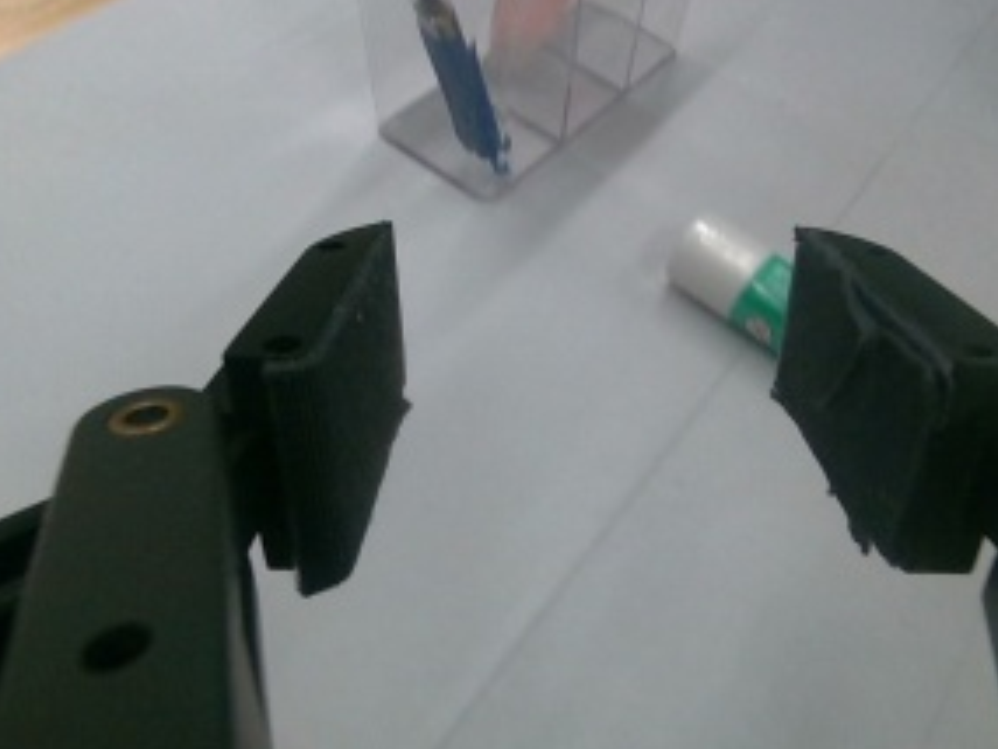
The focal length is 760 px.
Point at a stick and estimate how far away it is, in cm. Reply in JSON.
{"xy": [737, 281], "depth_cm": 23.2}
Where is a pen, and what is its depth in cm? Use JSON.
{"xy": [456, 71], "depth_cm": 23.4}
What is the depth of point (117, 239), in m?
0.252
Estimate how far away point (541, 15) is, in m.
0.229
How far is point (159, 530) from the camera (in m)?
0.063
